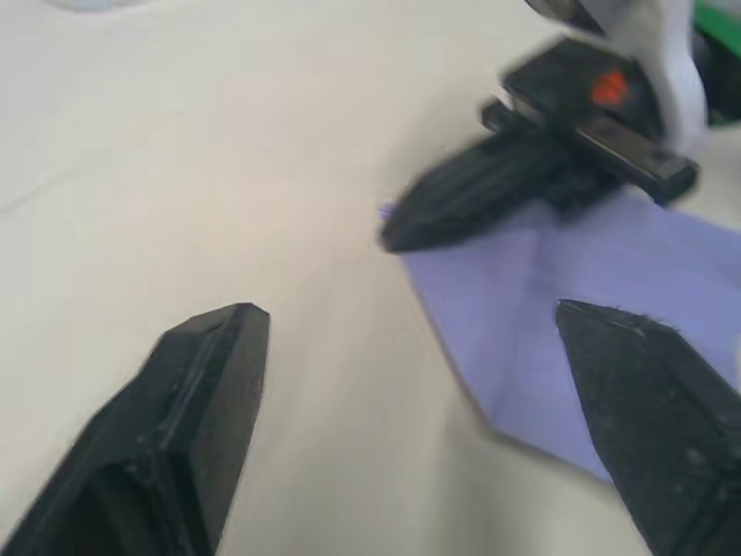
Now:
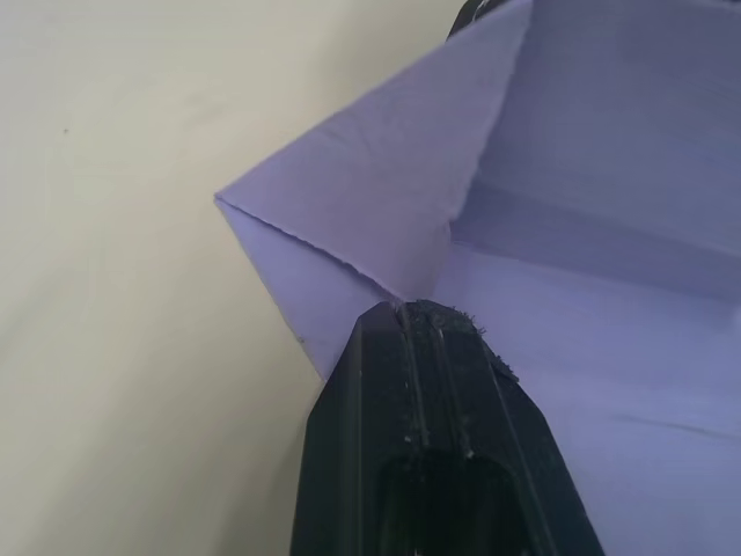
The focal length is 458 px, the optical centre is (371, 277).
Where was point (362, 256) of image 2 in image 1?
[477, 280]
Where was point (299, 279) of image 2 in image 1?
[437, 289]
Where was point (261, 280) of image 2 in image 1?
[413, 286]
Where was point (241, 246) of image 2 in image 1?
[402, 265]
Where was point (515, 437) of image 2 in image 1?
on the gripper
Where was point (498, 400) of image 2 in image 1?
on the gripper
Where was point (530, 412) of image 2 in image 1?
on the gripper
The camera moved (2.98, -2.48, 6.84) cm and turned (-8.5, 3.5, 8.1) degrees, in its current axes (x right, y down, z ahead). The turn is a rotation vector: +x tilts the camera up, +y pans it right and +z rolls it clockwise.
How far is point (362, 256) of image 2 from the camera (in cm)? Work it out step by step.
Same point in image 1: (477, 280)
Lens distortion: small
Corrected for the turn = (477, 280) rotated by (8.5, -3.5, -8.1) degrees = (444, 199)
Shift in x = 444 - 362 = 82 px
Pixels from centre = 444 - 371 = 73 px
Depth = (focal length * move right - pixels from centre * move ahead) / shift = (458 * 2.98 - 73 * 6.84) / 82 = (1364.84 - 499.32) / 82 = 865.52 / 82 = 10.6 cm
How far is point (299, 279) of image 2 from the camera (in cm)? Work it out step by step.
Same point in image 1: (437, 289)
Lens distortion: small
Corrected for the turn = (437, 289) rotated by (8.5, -3.5, -8.1) degrees = (405, 214)
Shift in x = 405 - 299 = 106 px
Pixels from centre = 405 - 371 = 34 px
Depth = (focal length * move right - pixels from centre * move ahead) / shift = (458 * 2.98 - 34 * 6.84) / 106 = (1364.84 - 232.56) / 106 = 1132.28 / 106 = 10.7 cm
